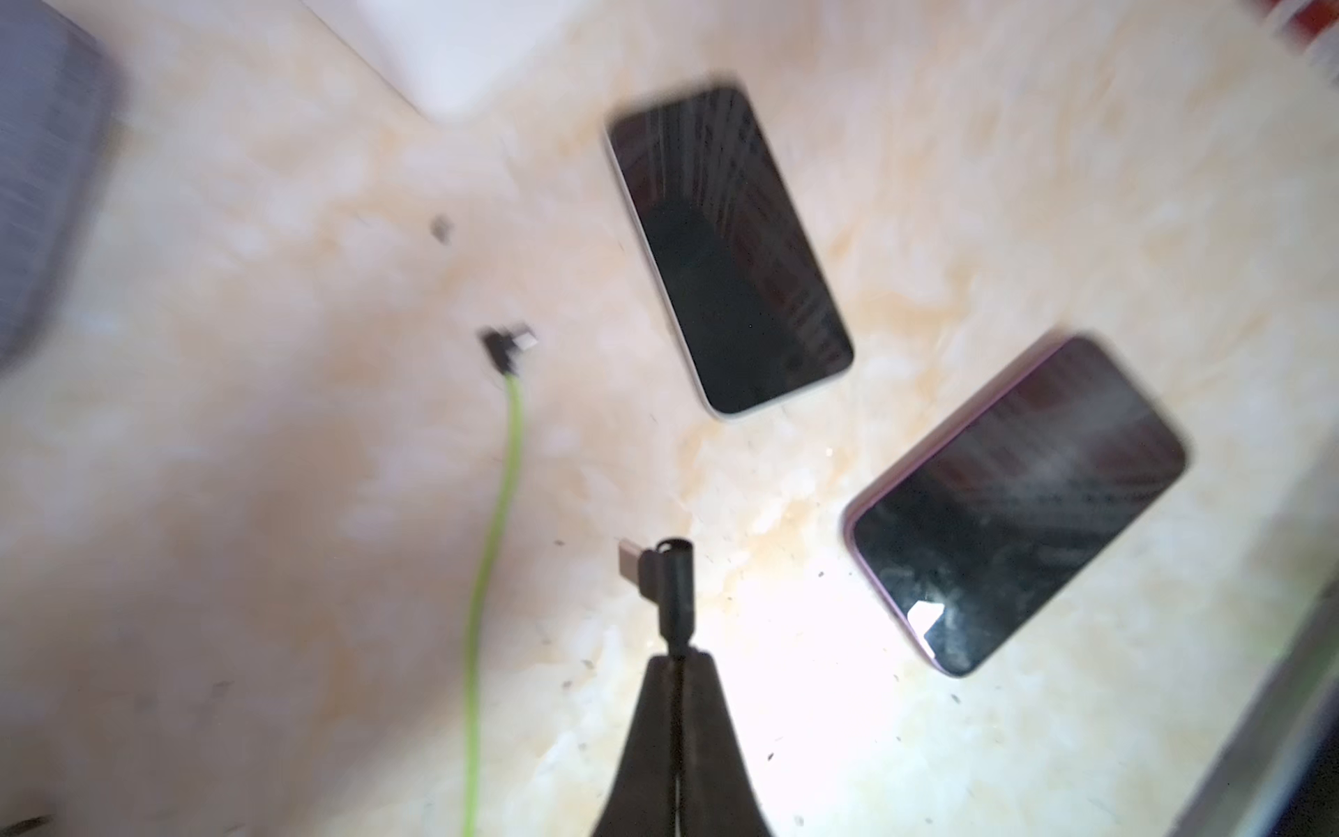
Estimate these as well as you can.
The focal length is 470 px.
Please work out how wide the phone at 764,341 is.
=> 7.1 centimeters
Looking at this picture, how long is the phone at 764,341?
=> 14.5 centimeters
